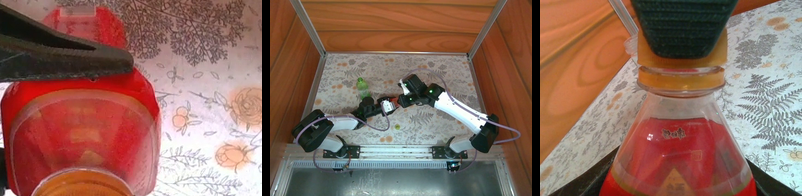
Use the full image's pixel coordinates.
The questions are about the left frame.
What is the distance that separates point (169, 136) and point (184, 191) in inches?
1.70

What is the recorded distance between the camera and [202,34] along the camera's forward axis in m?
0.287

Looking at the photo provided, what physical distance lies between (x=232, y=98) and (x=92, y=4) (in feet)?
0.444

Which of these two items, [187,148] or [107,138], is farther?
[187,148]

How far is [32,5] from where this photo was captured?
0.314 metres

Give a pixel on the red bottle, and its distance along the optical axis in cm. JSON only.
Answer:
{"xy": [83, 121], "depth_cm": 11.5}

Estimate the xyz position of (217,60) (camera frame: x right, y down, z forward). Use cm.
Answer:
(6.3, -2.8, 28.4)

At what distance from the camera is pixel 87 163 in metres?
0.108

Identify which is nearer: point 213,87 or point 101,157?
point 101,157

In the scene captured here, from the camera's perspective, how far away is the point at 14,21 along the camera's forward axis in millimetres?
145

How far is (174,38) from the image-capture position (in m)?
0.290

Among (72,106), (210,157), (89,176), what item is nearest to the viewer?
(89,176)

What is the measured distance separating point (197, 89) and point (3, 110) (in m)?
0.187

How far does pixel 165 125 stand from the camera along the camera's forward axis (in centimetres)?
28.5

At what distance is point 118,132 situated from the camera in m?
0.117

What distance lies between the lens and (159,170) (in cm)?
28.3

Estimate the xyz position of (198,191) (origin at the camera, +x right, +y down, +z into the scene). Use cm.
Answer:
(5.0, 7.1, 27.7)

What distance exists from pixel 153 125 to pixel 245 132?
0.166 meters
